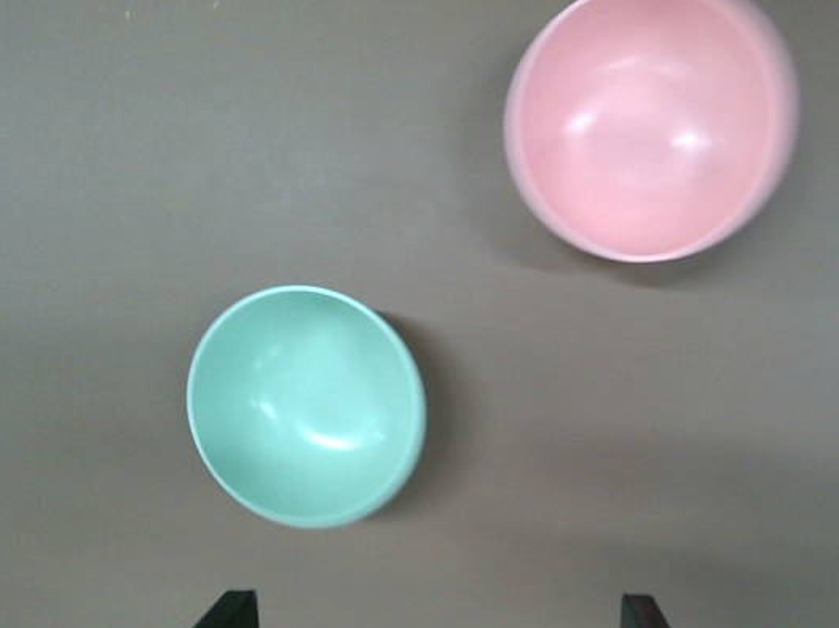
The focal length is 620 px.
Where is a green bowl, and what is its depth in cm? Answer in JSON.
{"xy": [307, 396], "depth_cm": 39.4}
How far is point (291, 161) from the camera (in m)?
0.380
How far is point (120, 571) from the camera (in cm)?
42.9
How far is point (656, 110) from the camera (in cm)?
34.1
